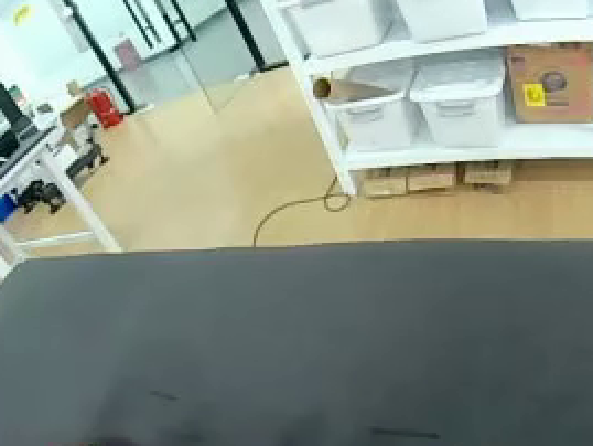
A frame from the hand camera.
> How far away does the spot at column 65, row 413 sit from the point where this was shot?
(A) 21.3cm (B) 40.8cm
B
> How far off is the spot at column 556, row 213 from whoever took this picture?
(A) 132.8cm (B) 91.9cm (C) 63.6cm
A
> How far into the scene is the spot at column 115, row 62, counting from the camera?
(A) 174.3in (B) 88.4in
A
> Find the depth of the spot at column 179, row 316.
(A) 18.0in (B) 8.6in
A
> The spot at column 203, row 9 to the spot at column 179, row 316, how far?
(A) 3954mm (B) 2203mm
A
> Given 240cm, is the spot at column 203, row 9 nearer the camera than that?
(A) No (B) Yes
A
